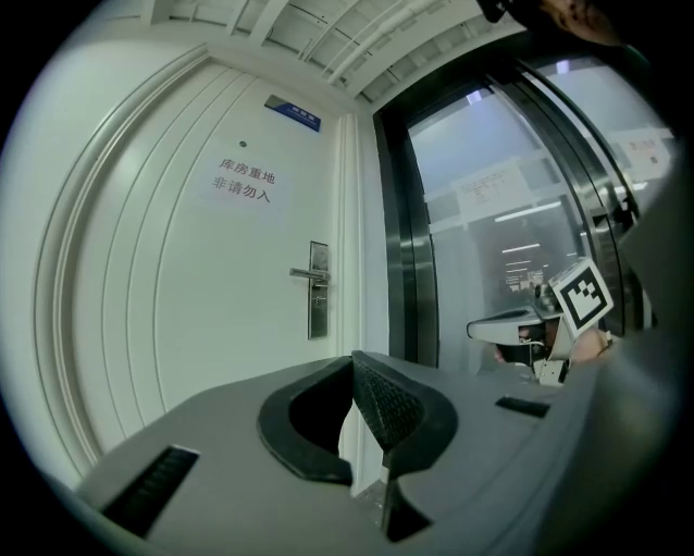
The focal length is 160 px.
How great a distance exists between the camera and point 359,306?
0.604 m

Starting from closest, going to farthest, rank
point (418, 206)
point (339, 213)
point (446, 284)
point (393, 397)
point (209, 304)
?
1. point (393, 397)
2. point (209, 304)
3. point (339, 213)
4. point (446, 284)
5. point (418, 206)

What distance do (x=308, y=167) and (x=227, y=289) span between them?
0.568 meters

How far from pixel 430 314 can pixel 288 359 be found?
0.641 metres

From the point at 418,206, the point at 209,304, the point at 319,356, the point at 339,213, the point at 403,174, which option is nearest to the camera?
the point at 209,304

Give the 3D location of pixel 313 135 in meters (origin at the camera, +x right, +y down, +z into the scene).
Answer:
(-0.166, -0.698, 0.643)

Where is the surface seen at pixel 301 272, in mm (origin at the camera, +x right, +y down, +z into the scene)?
(-129, -15, 458)

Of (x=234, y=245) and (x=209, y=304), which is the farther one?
(x=234, y=245)

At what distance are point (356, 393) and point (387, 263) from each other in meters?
0.751

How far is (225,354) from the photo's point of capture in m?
0.351

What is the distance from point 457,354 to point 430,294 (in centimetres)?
30.6

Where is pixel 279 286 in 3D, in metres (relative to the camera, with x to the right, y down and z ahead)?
(-0.206, 0.027, 0.477)

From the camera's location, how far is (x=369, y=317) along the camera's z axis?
2.174 ft

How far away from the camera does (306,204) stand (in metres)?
0.578

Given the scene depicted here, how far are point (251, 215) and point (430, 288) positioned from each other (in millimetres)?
797

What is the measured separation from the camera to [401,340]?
2.254 feet

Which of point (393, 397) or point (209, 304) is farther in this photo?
point (209, 304)

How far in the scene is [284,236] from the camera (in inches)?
19.99

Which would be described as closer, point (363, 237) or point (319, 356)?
point (319, 356)

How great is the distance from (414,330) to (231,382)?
75.6 cm

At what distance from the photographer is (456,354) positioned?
0.614 meters

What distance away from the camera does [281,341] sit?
454mm

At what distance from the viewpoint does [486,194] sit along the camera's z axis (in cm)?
56.0
